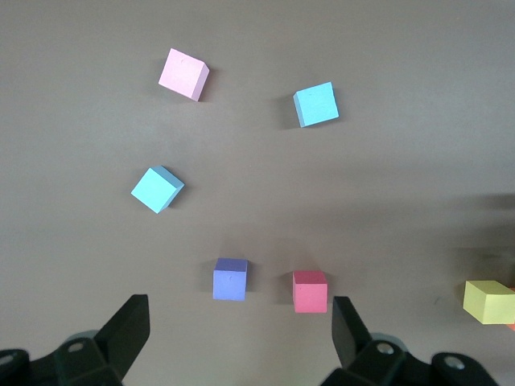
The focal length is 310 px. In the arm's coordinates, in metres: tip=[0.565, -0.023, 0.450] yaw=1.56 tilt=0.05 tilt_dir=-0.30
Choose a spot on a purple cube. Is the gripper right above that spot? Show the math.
Purple cube: pixel (229, 275)
Where the gripper would land: (258, 197)
Gap right in the image ≈ -0.054 m
Gap up in the image ≈ -0.140 m
Image right, in the arm's axes = (cos(yaw), sin(yaw)) = (cos(1.56), sin(1.56)) = (0.011, 1.000)
Image up, in the arm's axes = (-sin(yaw), cos(yaw)) = (-1.000, 0.011)
Move = gap right × image right + gap up × image up = -0.054 × (0.011, 1.000) + (-0.140) × (-1.000, 0.011) = (0.139, -0.056) m
Goal = tip + move = (0.565, -0.023) + (0.139, -0.056) = (0.704, -0.079) m
Distance to move = √(0.139² + (-0.056)²) = 0.150 m
Lined up (within 0.02 m)? 0.150 ≥ 0.02, so no
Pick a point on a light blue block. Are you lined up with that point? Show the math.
Light blue block: pixel (158, 186)
Where the gripper would land: (258, 197)
Gap right in the image ≈ -0.176 m
Gap up in the image ≈ 0.030 m
Image right, in the arm's axes = (cos(yaw), sin(yaw)) = (cos(1.56), sin(1.56)) = (0.011, 1.000)
Image up, in the arm's axes = (-sin(yaw), cos(yaw)) = (-1.000, 0.011)
Move = gap right × image right + gap up × image up = -0.176 × (0.011, 1.000) + 0.030 × (-1.000, 0.011) = (-0.032, -0.176) m
Goal = tip + move = (0.565, -0.023) + (-0.032, -0.176) = (0.533, -0.199) m
Distance to move = √((-0.032)² + (-0.176)²) = 0.179 m
Lined up (within 0.02 m)? 0.179 ≥ 0.02, so no
